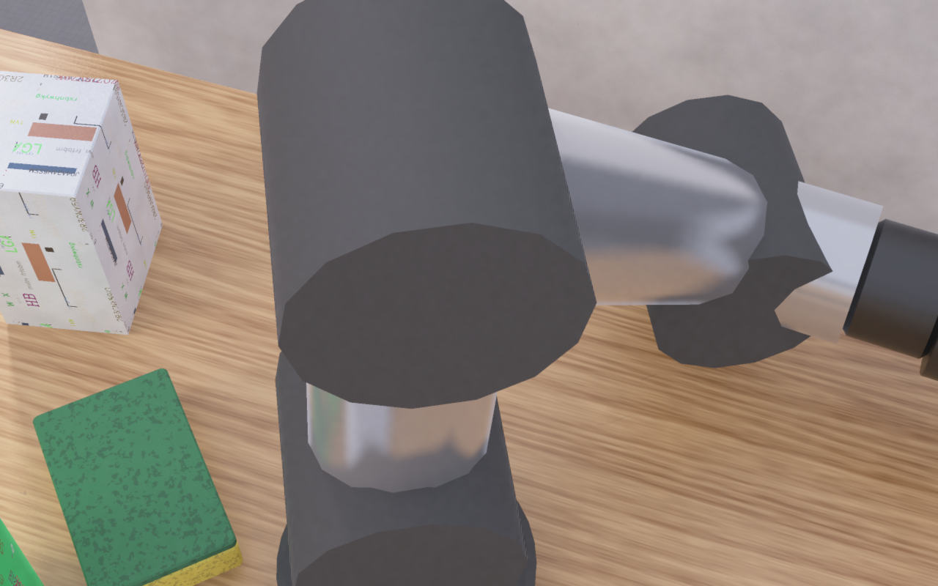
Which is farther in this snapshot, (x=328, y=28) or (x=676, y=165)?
(x=676, y=165)

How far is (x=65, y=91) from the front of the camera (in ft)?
2.290

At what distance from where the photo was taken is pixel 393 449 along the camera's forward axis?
0.486 metres

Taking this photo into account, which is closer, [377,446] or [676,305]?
[377,446]

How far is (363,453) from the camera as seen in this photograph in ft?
1.623

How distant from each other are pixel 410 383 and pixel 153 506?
0.288 meters

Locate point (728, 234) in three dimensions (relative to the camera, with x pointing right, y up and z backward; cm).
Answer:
(11.0, 2.5, -58.6)

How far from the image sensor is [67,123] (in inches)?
26.98

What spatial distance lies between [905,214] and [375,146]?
79.9 centimetres

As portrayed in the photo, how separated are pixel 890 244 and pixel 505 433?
21.6cm

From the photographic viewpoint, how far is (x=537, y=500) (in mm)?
696

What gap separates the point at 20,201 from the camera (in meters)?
0.666

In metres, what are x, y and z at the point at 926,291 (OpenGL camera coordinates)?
(0.211, 0.001, -0.635)

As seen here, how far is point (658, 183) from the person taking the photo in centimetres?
51.6

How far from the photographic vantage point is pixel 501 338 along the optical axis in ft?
1.344

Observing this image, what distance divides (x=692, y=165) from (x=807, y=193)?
0.115m

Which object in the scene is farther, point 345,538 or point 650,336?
point 650,336
